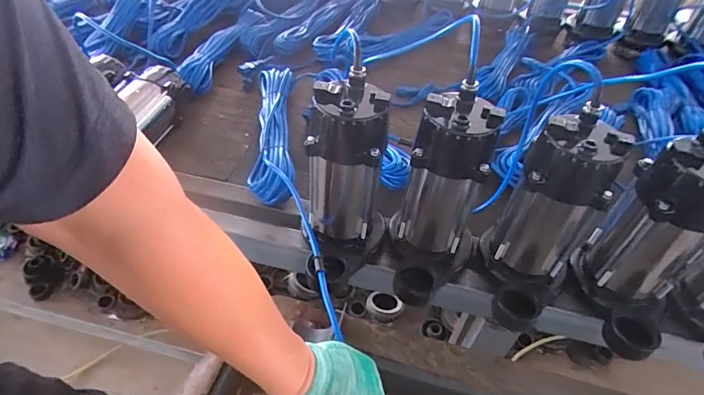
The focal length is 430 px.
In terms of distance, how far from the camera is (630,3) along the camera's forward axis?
1009 millimetres

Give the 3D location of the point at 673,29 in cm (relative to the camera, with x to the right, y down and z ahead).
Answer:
(75.1, -39.4, 100.8)

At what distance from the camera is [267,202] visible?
2.152 ft

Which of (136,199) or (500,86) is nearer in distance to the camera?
(136,199)

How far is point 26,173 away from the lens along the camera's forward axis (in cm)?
21.2

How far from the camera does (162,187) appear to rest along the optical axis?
9.77 inches

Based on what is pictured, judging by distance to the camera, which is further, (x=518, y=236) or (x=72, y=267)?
(x=72, y=267)

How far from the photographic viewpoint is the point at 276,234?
24.72 inches

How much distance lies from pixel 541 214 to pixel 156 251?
444 mm

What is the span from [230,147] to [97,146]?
56.1 centimetres

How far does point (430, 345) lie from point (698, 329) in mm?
353

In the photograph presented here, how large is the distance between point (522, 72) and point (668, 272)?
0.558 metres

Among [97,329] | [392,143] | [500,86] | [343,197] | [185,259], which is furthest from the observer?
[97,329]

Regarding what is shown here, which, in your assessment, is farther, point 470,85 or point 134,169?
point 470,85

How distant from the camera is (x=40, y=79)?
196 mm

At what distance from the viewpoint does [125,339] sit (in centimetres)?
113.4

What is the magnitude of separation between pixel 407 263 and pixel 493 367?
168 millimetres

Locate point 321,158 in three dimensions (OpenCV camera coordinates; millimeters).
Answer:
(-35, -45, 488)

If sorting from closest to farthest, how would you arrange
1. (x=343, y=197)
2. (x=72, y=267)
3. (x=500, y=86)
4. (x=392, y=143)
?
(x=343, y=197) < (x=392, y=143) < (x=500, y=86) < (x=72, y=267)

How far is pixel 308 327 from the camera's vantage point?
0.532 meters

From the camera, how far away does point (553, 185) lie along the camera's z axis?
18.00 inches

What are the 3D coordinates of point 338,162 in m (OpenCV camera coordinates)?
(-0.015, -0.040, 0.486)

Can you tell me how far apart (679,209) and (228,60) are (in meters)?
0.805
